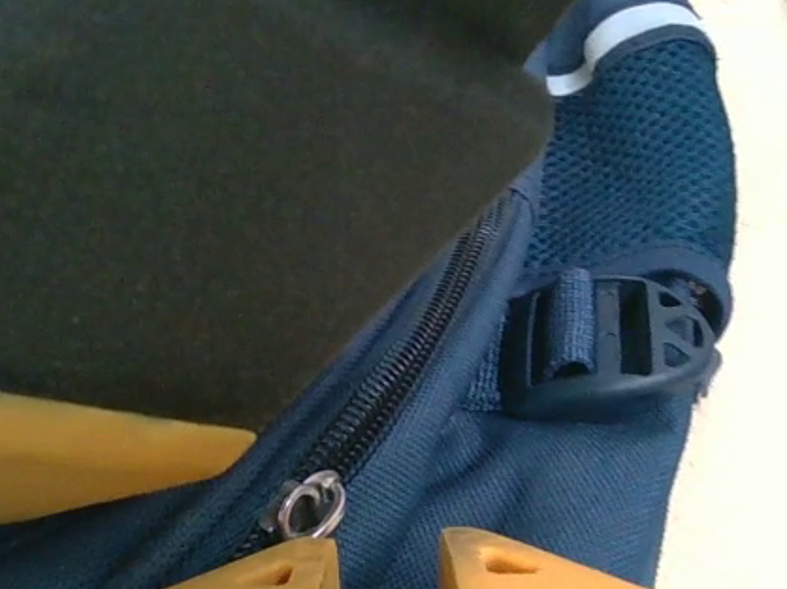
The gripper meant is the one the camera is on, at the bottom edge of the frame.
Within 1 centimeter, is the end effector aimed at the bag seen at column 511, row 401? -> No.
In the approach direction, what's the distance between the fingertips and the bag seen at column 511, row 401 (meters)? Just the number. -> 0.05
